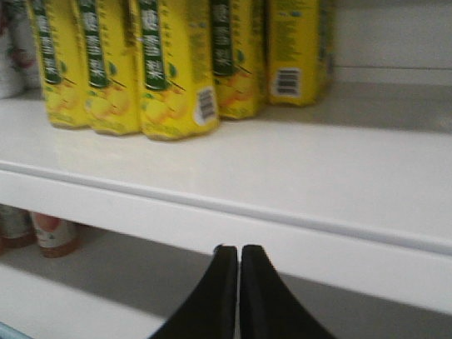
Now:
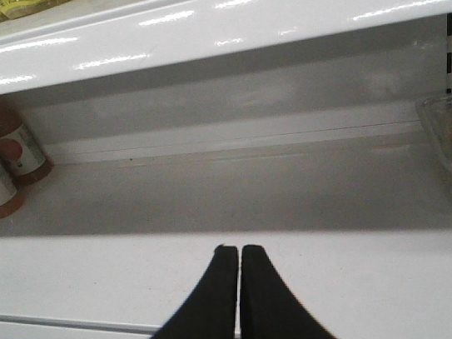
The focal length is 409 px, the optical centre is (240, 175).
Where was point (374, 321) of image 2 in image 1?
out of view
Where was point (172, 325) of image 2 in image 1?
on the gripper
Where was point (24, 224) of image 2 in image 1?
[75, 273]
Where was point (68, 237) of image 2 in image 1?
[113, 305]
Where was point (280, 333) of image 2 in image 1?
on the gripper
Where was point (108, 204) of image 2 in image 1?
[158, 279]
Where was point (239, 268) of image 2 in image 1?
on the gripper
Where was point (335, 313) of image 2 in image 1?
out of view
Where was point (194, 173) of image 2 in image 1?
hidden
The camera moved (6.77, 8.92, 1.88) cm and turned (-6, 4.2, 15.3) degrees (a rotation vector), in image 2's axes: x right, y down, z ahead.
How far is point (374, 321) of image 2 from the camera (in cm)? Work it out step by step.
Match in image 1: out of view, so can't triangulate
Estimated depth: about 36.1 cm
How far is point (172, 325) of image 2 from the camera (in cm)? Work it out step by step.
Match in image 1: it moves with the camera, so can't triangulate
Estimated depth: about 7.6 cm
